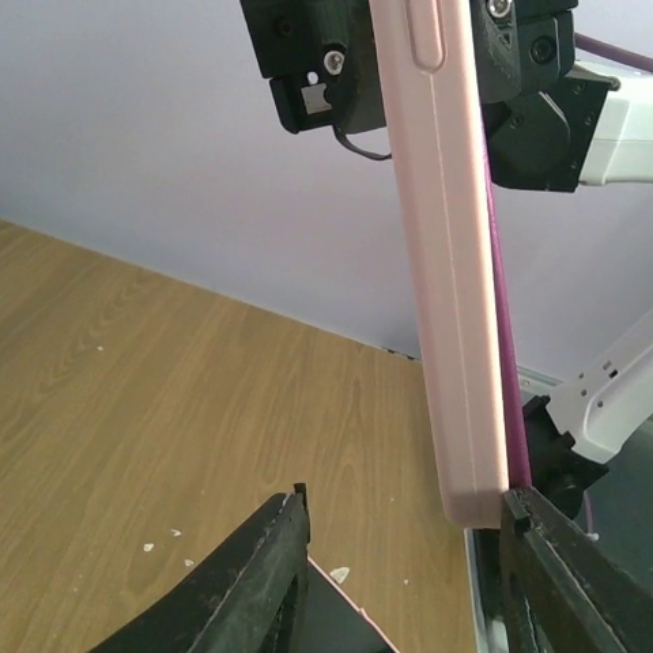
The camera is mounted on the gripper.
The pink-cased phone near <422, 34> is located 3 inches from the end effector's fingertips.
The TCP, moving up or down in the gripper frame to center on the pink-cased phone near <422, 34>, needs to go 3 inches up.
